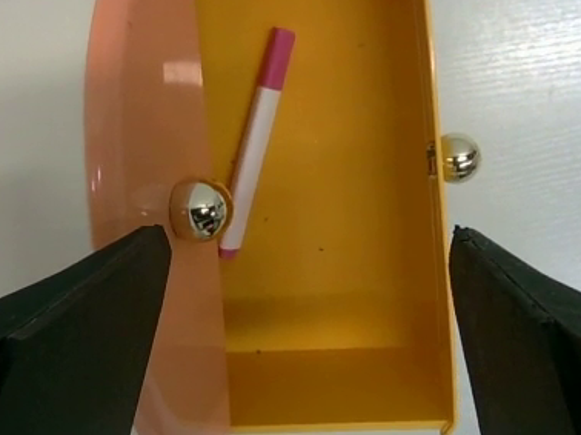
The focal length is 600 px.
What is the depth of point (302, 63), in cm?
30.3
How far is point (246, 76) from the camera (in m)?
0.31
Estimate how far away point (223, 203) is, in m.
0.21
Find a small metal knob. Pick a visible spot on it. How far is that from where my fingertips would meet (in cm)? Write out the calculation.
Where the fingertips would meet: at (302, 240), depth ≈ 14.9 cm
Small metal knob: at (458, 149), depth ≈ 26.3 cm
Ahead = object depth − fingertip depth = 26.3 − 14.9 = 11.4 cm
Right of the fingertips ≈ 6.3 cm
Down from the fingertips ≈ -2.5 cm
Total distance = √(ahead² + right² + down²) = √(11.4² + 6.3² + (-2.5)²) = 13.3 cm
